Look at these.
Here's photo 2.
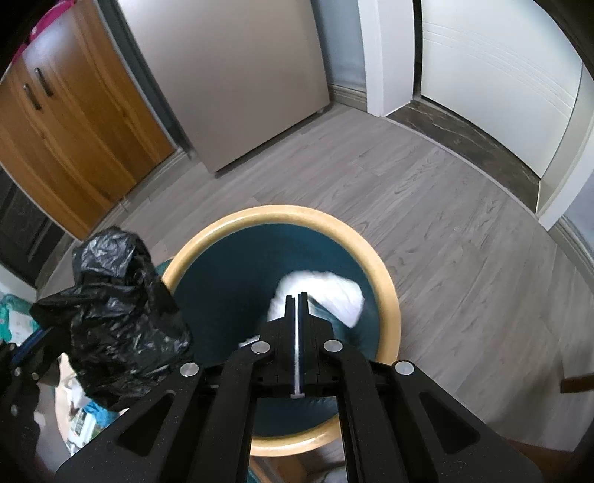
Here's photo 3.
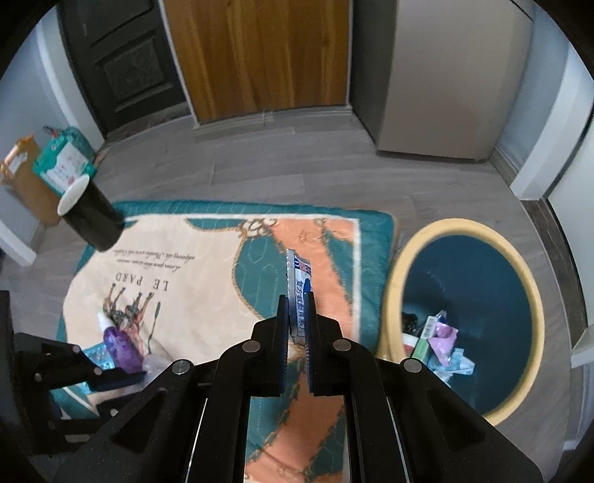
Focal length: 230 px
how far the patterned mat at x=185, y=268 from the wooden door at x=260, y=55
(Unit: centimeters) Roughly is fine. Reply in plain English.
Measured point to point, the patterned mat at x=185, y=268 and the wooden door at x=260, y=55 are 72 centimetres apart.

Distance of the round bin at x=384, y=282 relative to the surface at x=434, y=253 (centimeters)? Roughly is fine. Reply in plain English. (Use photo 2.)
The surface at x=434, y=253 and the round bin at x=384, y=282 sit about 36 centimetres from each other.

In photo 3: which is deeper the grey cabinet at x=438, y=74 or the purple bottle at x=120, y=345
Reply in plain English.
Of the pair the grey cabinet at x=438, y=74 and the purple bottle at x=120, y=345, the one farther out is the grey cabinet.

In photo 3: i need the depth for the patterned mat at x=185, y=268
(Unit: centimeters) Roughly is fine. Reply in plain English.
The camera is separated from the patterned mat at x=185, y=268 by 27 centimetres.

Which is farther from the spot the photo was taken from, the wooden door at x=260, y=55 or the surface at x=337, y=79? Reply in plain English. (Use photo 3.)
Depth comparison of the wooden door at x=260, y=55 and the surface at x=337, y=79: the farther is the surface at x=337, y=79.

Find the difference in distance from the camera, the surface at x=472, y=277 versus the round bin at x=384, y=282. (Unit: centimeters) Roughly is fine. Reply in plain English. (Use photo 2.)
Depth-wise, the surface at x=472, y=277 exceeds the round bin at x=384, y=282 by 22 centimetres.

